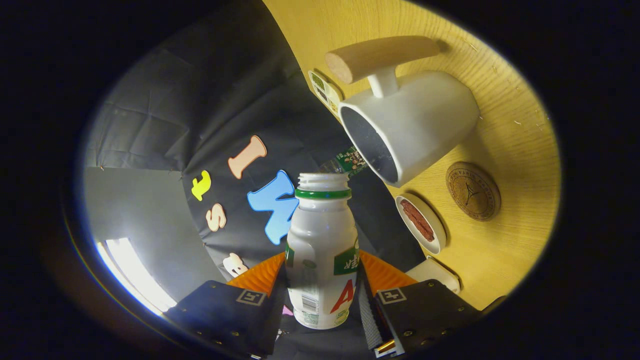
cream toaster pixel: No cream toaster in this image.
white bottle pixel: (322, 250)
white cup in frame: True.
